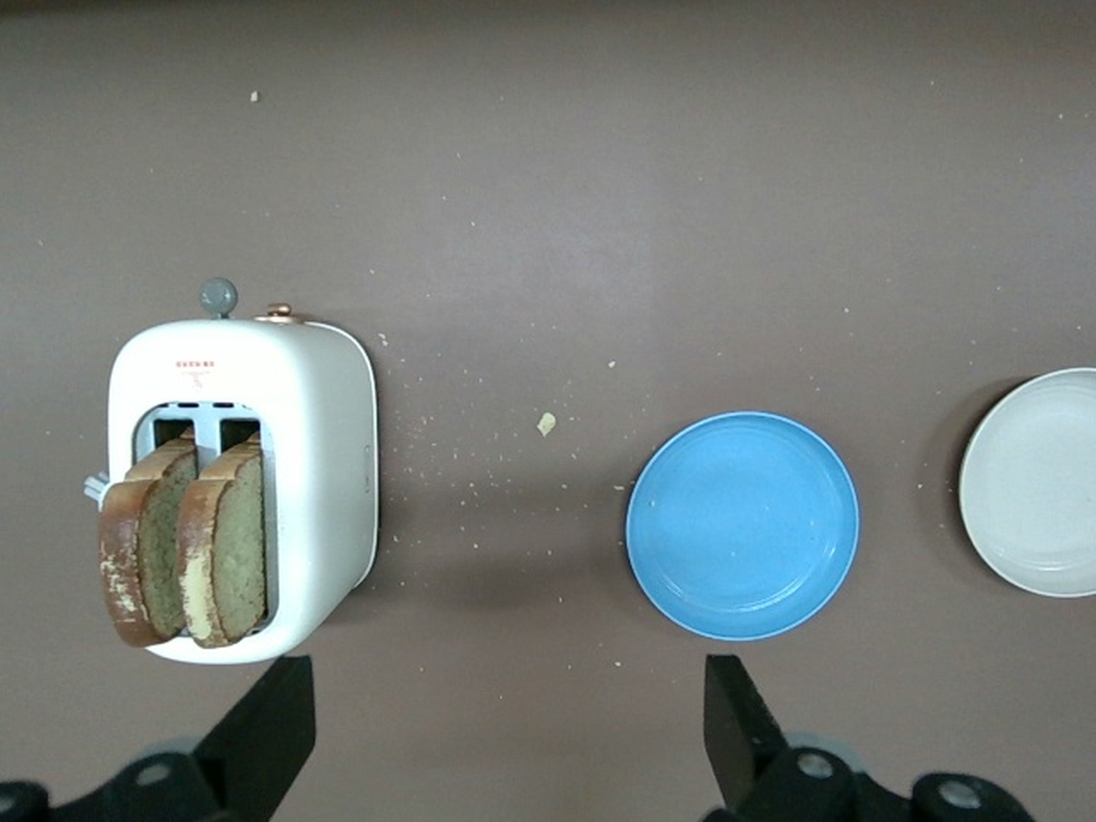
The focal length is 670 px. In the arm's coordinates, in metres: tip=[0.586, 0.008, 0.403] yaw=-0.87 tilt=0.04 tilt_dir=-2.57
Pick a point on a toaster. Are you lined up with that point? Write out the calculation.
Toaster: at (279, 375)
Where the gripper would land: (544, 431)
Error right in the image ≈ -0.158 m
Error up in the image ≈ 0.060 m
Image right, in the arm's axes = (cos(yaw), sin(yaw)) = (cos(-0.87), sin(-0.87)) = (0.645, -0.764)
Image up, in the arm's axes = (-sin(yaw), cos(yaw)) = (0.764, 0.645)
Move = error right × image right + error up × image up = -0.158 × (0.645, -0.764) + 0.060 × (0.764, 0.645) = (-0.056, 0.159) m
New position = tip + move = (0.586, 0.008) + (-0.056, 0.159) = (0.530, 0.167) m
Distance to move = √((-0.056)² + 0.159²) = 0.169 m
Lined up (within 0.02 m)? 0.169 ≥ 0.02, so no
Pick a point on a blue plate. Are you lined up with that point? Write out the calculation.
Blue plate: at (744, 514)
Where the gripper would land: (544, 431)
Error right in the image ≈ 0.172 m
Error up in the image ≈ -0.076 m
Image right, in the arm's axes = (cos(yaw), sin(yaw)) = (cos(-0.87), sin(-0.87)) = (0.645, -0.764)
Image up, in the arm's axes = (-sin(yaw), cos(yaw)) = (0.764, 0.645)
Move = error right × image right + error up × image up = 0.172 × (0.645, -0.764) + (-0.076) × (0.764, 0.645) = (0.053, -0.180) m
New position = tip + move = (0.586, 0.008) + (0.053, -0.180) = (0.639, -0.172) m
Distance to move = √(0.053² + (-0.180)²) = 0.188 m
Lined up (within 0.02 m)? 0.188 ≥ 0.02, so no
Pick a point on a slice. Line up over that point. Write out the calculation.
Slice: at (139, 514)
Where the gripper would land: (544, 431)
Error right in the image ≈ -0.211 m
Error up in the image ≈ -0.008 m
Image right, in the arm's axes = (cos(yaw), sin(yaw)) = (cos(-0.87), sin(-0.87)) = (0.645, -0.764)
Image up, in the arm's axes = (-sin(yaw), cos(yaw)) = (0.764, 0.645)
Move = error right × image right + error up × image up = -0.211 × (0.645, -0.764) + (-0.008) × (0.764, 0.645) = (-0.142, 0.156) m
New position = tip + move = (0.586, 0.008) + (-0.142, 0.156) = (0.444, 0.164) m
Distance to move = √((-0.142)² + 0.156²) = 0.211 m
Lined up before the move (within 0.02 m)? 0.211 ≥ 0.02, so no
